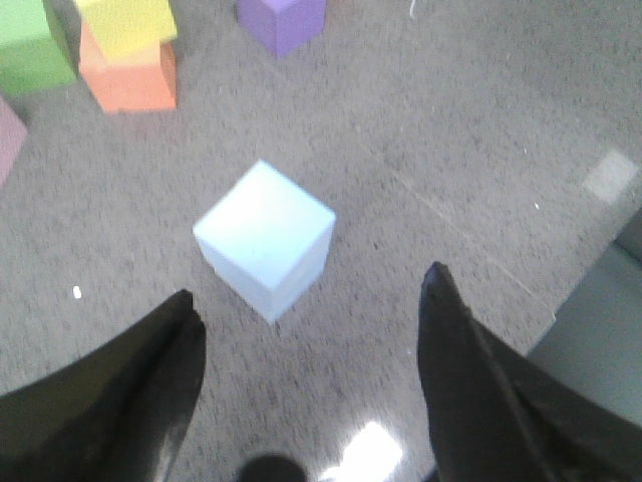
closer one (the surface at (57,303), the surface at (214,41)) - the surface at (57,303)
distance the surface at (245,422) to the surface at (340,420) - 6.8 cm
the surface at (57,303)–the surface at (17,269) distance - 4.3 cm
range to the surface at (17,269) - 38.0 cm
